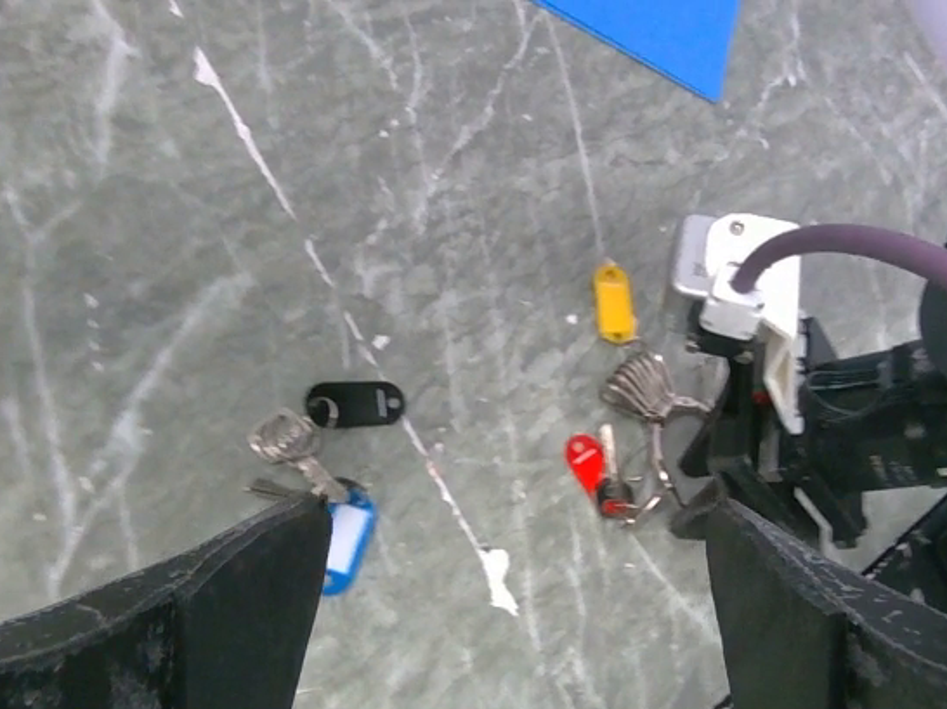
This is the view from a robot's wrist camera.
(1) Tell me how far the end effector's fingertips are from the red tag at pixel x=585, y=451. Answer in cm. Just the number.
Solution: 26.1
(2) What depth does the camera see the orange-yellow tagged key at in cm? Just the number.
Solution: 44.2
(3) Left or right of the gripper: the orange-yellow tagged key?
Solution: right
